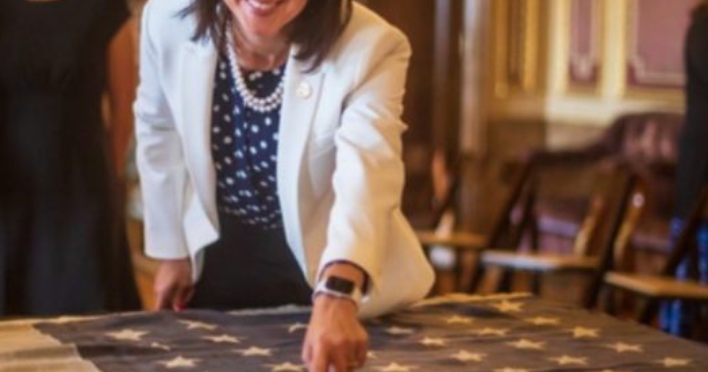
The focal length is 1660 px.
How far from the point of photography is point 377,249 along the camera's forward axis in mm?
2437

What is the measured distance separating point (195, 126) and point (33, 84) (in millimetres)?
1627

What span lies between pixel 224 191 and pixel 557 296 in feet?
17.1

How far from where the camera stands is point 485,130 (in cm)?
987

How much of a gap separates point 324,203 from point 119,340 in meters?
0.44

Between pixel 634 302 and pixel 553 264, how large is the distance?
4.23 ft

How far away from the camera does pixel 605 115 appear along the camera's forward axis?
29.5 ft

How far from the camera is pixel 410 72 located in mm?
9764

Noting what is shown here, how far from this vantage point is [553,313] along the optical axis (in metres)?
2.95

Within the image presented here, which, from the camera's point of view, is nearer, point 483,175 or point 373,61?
point 373,61

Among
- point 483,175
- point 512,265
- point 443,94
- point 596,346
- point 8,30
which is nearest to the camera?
point 596,346

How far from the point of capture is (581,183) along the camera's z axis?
26.4 ft

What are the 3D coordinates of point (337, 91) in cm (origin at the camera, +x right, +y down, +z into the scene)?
(-3, -15, 268)

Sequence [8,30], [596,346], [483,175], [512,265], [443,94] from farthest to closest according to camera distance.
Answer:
[443,94] → [483,175] → [512,265] → [8,30] → [596,346]

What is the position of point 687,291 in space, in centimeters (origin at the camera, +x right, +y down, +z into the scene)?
(109, 34, 545)

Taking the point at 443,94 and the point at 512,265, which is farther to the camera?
the point at 443,94

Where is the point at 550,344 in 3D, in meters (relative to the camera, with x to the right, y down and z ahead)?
(0.31, 0.25, 2.66)

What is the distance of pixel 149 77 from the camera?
9.51ft

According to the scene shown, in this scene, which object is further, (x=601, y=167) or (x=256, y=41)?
(x=601, y=167)

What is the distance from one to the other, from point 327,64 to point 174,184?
1.33ft

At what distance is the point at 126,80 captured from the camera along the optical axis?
14.7 ft

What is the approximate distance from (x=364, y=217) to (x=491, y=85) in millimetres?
7505

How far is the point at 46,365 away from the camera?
2.39 metres
